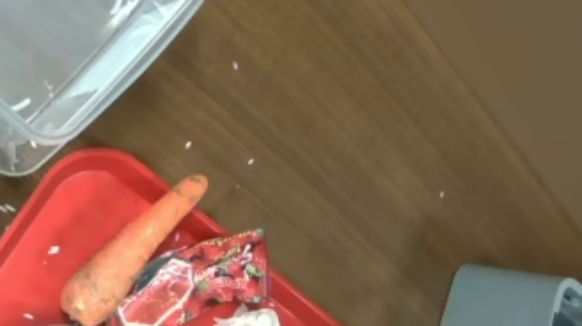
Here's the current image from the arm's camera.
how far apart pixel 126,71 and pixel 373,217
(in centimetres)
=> 31.9
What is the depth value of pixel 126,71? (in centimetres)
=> 31.0
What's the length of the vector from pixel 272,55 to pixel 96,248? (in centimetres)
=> 22.6
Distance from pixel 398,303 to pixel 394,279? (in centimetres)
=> 2.4
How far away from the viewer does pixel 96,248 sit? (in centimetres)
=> 37.4
